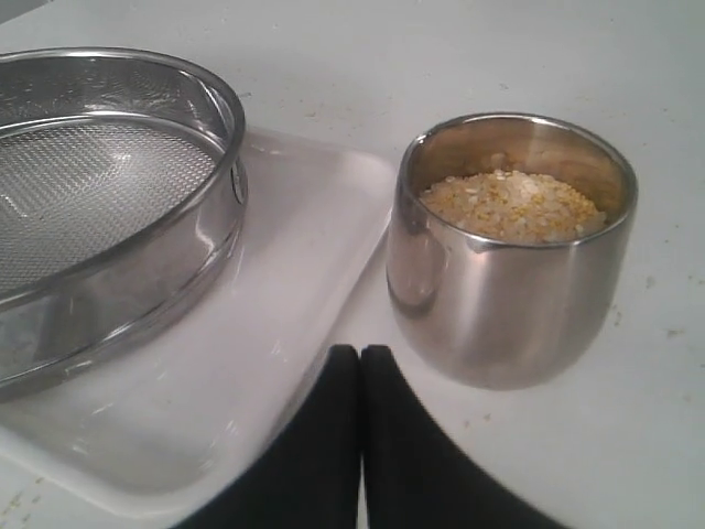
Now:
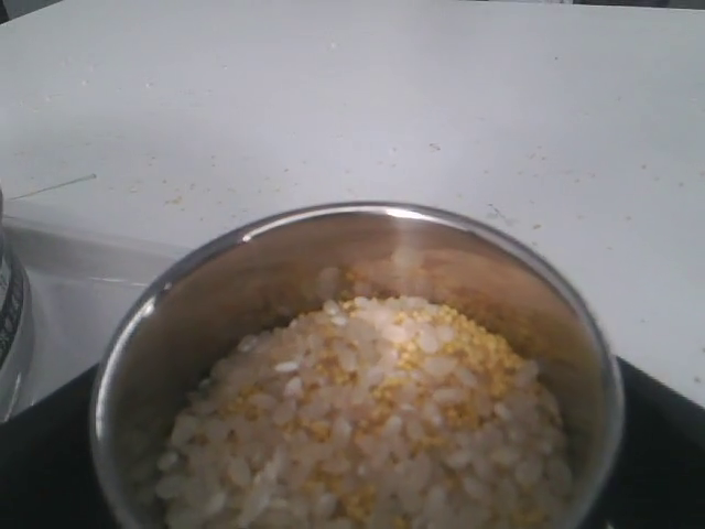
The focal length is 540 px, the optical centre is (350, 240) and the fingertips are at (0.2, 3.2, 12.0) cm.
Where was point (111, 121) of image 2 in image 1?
[252, 54]
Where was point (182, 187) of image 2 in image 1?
[314, 106]
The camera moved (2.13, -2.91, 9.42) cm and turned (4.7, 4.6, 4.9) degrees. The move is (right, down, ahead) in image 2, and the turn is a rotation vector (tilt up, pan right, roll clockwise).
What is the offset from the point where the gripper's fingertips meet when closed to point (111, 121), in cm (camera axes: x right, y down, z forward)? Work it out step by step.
Same point in image 1: (252, 54)
Lens distortion: small
Without the rotation = (252, 54) rotated by (-4.7, -4.6, -4.9) degrees = (196, 110)
Disparity in x = 196 − 111 = 85 px
Pixels from centre = 196 − 350 = -154 px
Depth = (focal length × move right − pixels from centre × move ahead) / disparity = (540 × 2.13 − (-154) × 9.42) / 85 = (1150.2 − (-1450.68)) / 85 = 2600.88 / 85 = 30.6 cm
Right of the camera ≈ -13.4 cm
Down from the camera ≈ -6.6 cm
From the fingertips = (right, down, depth) − fingertips = (-13.4, -6.6, 30.6) − (0.2, 3.2, 12.0) = (-13.6, -9.8, 18.6) cm
If I closed now, would that point be between the fingertips? no
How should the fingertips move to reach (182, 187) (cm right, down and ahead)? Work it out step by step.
Same point in image 1: (314, 106)
Lens distortion: small
Without the rotation = (314, 106) rotated by (-4.7, -4.6, -4.9) degrees = (262, 156)
Disparity in x = 262 − 182 = 80 px
Pixels from centre = 262 − 350 = -88 px
Depth = (focal length × move right − pixels from centre × move ahead) / disparity = (540 × 2.13 − (-88) × 9.42) / 80 = (1150.2 − (-828.96)) / 80 = 1979.16 / 80 = 24.7 cm
Right of the camera = (x − centre x) × depth / focal length = (182 − 350) × 24.7 / 540 = -7.7 cm
Down from the camera = (y − centre y) × depth / focal length = (187 − 240) × 24.7 / 540 = -2.4 cm
From the fingertips = (right, down, depth) − fingertips = (-7.7, -2.4, 24.7) − (0.2, 3.2, 12.0) = (-7.9, -5.6, 12.7) cm
If I closed now, would that point be between the fingertips? no
